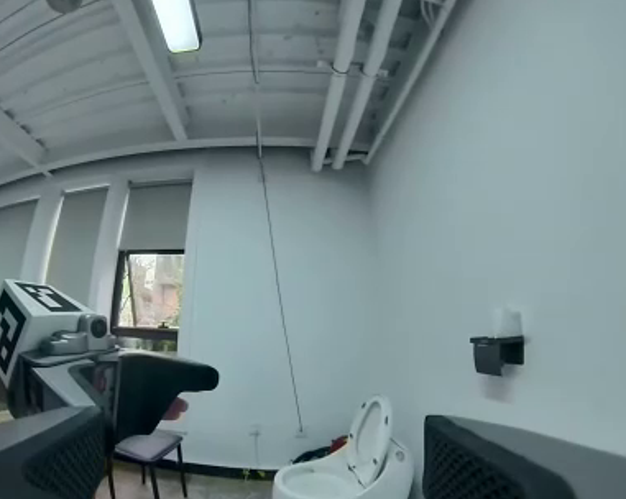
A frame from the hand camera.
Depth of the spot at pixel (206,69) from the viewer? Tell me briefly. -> Roughly 1.63 m.
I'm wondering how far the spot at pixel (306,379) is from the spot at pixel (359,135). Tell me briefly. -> Roughly 2.13 m.
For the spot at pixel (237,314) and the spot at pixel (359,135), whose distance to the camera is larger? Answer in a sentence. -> It's the spot at pixel (359,135).
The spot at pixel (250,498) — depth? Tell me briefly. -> 1.10 m.
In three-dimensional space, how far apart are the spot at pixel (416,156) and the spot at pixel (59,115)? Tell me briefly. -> Just about 3.00 m.
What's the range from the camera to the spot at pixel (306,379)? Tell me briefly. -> Roughly 1.69 m.
